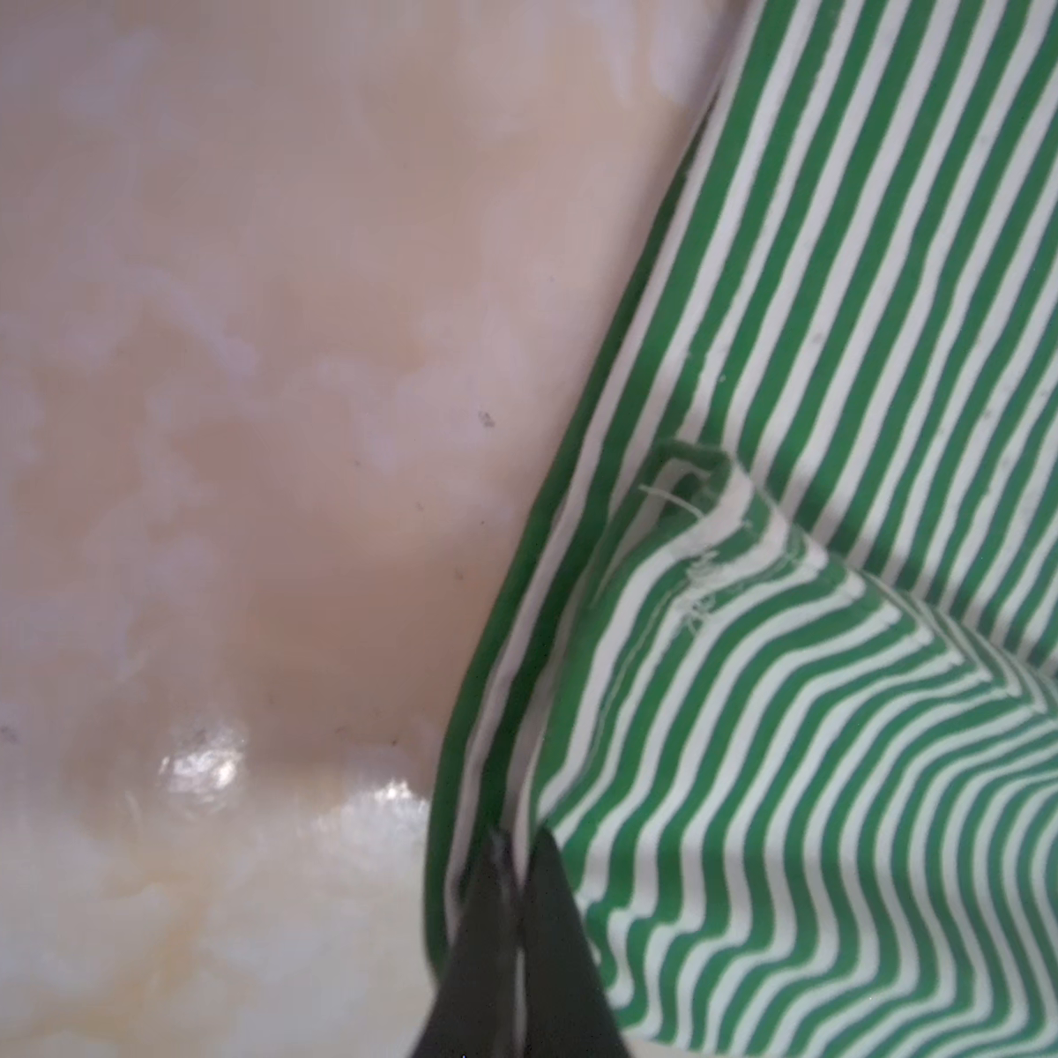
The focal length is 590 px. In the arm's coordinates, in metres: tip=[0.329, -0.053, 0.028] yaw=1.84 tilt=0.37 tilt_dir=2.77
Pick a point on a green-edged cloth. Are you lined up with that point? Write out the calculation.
Green-edged cloth: pixel (975, 549)
Spot straight below the gripper: (491, 792)
Gap right in the image ~ 0.103 m
Gap up in the image ~ 0.041 m
Image right, in the arm's axes = (cos(yaw), sin(yaw)) = (cos(1.84), sin(1.84)) = (-0.266, 0.964)
Image up, in the arm's axes = (-sin(yaw), cos(yaw)) = (-0.964, -0.266)
Move = gap right * image right + gap up * image up = 0.103 * (-0.266, 0.964) + 0.041 * (-0.964, -0.266) = (-0.067, 0.088) m
Goal = tip + move = (0.329, -0.053) + (-0.067, 0.088) = (0.262, 0.035) m
Length of the move = sqrt((-0.067)**2 + 0.088**2) = 0.111 m
Lined up (within 0.02 m)? 0.111 >= 0.02, so no
